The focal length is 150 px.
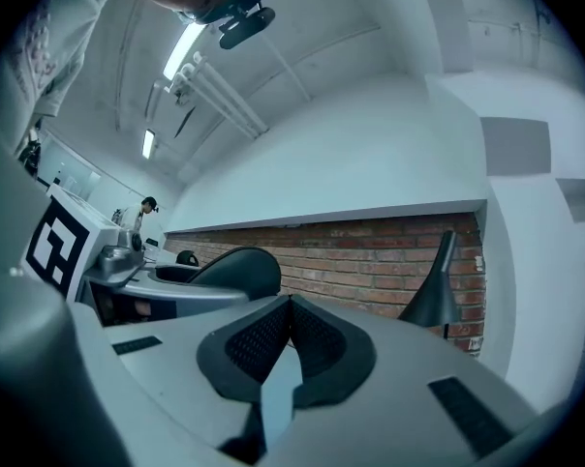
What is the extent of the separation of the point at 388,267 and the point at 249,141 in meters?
2.506

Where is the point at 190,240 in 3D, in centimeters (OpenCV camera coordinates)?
(-173.5, 12.8, 220.8)

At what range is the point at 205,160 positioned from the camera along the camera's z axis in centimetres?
305.9

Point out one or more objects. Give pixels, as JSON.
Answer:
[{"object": "case", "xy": [445, 290]}]

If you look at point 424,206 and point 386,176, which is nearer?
point 424,206

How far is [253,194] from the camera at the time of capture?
122.7 centimetres

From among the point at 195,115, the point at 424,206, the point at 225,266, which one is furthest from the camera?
the point at 195,115

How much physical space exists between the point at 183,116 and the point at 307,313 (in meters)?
3.581

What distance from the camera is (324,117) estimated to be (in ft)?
3.688

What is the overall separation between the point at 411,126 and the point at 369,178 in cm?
47.0

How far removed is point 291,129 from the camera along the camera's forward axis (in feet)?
4.556

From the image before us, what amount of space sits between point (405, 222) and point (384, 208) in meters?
0.150

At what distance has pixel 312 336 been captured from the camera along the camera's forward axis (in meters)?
0.084

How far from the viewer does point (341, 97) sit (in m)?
1.131

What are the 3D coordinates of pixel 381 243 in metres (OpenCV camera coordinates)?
(0.406, 0.047, 0.616)

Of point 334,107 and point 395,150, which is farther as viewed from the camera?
point 334,107

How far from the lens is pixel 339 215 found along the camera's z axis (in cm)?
69.4

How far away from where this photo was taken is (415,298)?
11.06 inches
